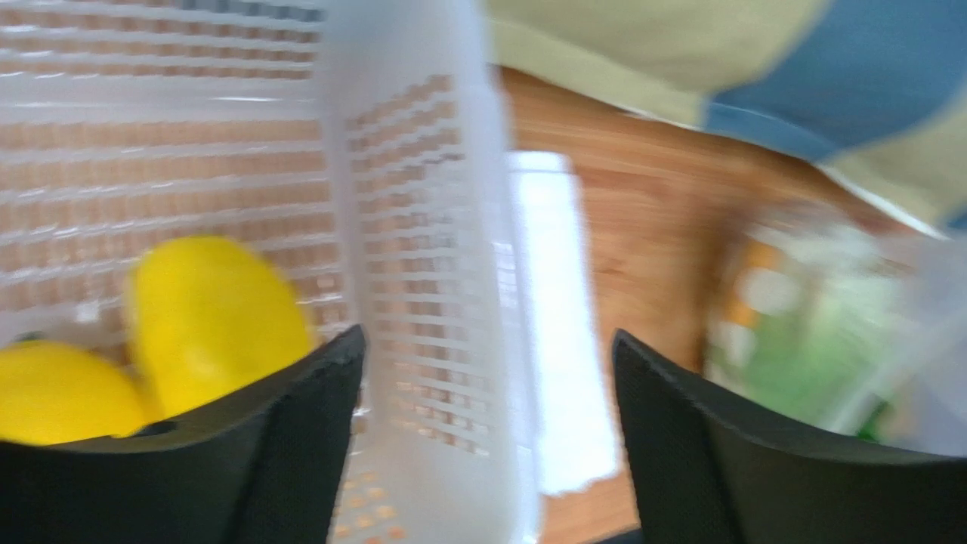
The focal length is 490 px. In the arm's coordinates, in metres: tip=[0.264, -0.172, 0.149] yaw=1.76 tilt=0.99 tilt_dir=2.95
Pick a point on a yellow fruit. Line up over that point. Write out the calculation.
Yellow fruit: at (220, 327)
Going straight down, the gripper lands at: (374, 315)
Gap right in the picture ≈ -0.072 m
Gap up in the picture ≈ -0.002 m
Picture right, in the arm's axes = (cos(yaw), sin(yaw)) = (cos(1.76), sin(1.76)) = (-0.188, 0.982)
Picture up, in the arm's axes = (-sin(yaw), cos(yaw)) = (-0.982, -0.188)
Move = gap right × picture right + gap up × picture up = -0.072 × (-0.188, 0.982) + (-0.002) × (-0.982, -0.188) = (0.015, -0.070) m
Target = tip + move = (0.264, -0.172) + (0.015, -0.070) = (0.279, -0.242) m
Length of the move = √(0.015² + (-0.070)²) = 0.072 m
Lined up to begin with (within 0.02 m)? 0.072 ≥ 0.02, so no
